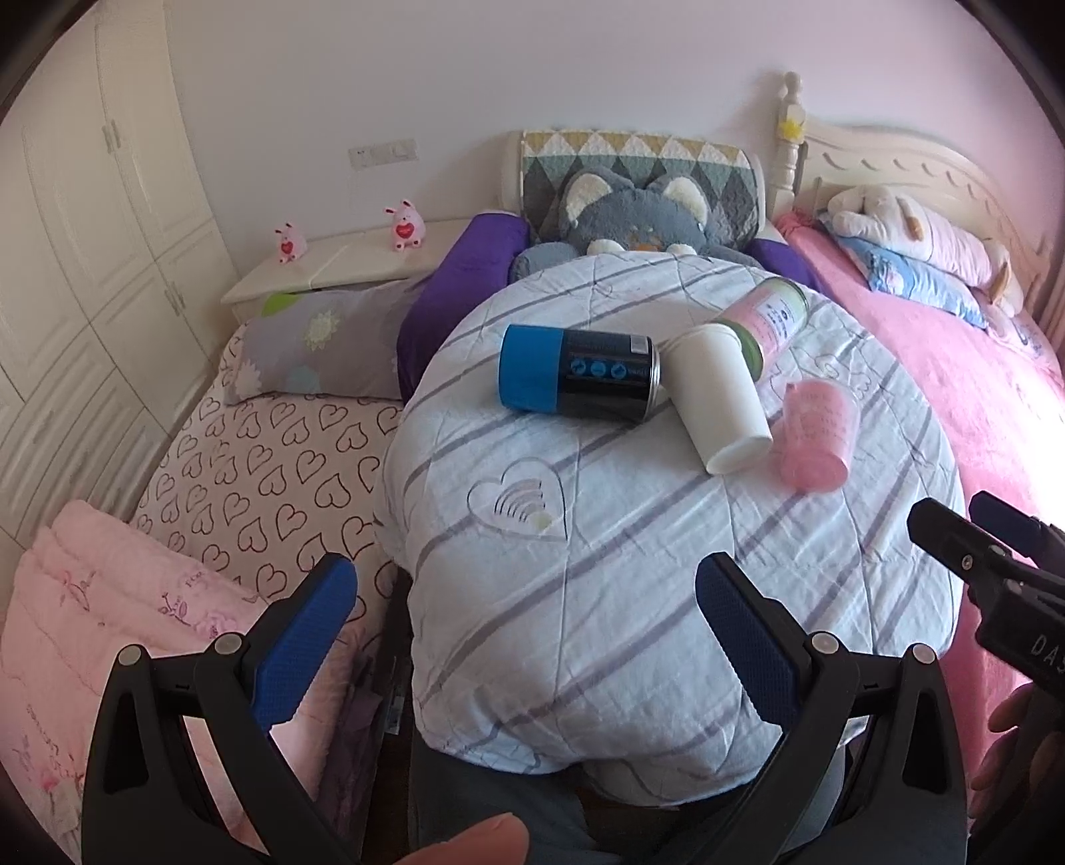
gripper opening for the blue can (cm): 6.1
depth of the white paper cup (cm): 25.7
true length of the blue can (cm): 11.0
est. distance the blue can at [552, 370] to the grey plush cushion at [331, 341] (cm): 87.2
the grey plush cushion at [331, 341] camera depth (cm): 95.0
